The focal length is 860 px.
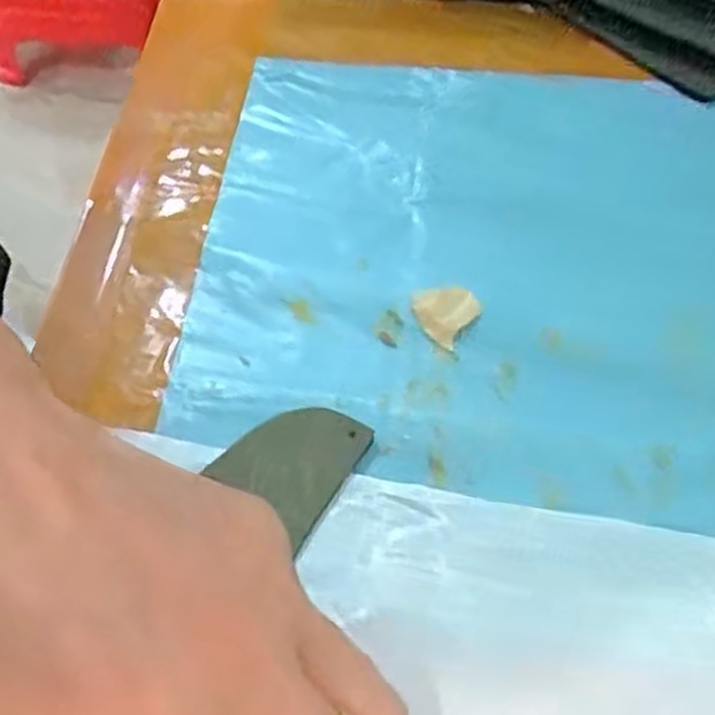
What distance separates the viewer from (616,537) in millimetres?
224

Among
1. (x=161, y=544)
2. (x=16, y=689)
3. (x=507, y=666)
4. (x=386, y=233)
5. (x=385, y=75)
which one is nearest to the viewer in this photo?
(x=16, y=689)

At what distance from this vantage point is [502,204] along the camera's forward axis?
0.988 ft

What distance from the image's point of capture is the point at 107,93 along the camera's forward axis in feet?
4.65

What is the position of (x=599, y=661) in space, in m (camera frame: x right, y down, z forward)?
(0.059, 0.075, 0.207)

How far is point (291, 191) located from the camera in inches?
11.89

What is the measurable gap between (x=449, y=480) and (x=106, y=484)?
0.320ft

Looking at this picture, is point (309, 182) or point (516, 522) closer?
point (516, 522)

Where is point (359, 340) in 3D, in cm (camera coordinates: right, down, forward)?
(0.1, -0.5, 26.4)

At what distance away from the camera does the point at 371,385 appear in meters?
0.25

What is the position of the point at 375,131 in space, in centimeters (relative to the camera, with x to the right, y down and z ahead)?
(0.7, -8.0, 31.2)

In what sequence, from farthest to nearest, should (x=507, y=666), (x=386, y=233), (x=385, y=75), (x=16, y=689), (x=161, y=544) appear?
(x=385, y=75), (x=386, y=233), (x=507, y=666), (x=161, y=544), (x=16, y=689)

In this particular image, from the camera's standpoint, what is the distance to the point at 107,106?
144.0 cm

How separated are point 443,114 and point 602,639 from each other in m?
0.19

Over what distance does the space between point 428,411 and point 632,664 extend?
0.283ft

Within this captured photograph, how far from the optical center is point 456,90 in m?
0.32

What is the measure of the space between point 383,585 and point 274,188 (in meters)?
0.15

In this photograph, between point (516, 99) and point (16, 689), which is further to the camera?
point (516, 99)

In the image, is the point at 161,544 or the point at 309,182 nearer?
the point at 161,544

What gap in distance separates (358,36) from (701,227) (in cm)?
15.9

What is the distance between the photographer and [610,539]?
22.4cm

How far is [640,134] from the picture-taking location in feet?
1.00

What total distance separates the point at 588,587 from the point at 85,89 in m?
1.43
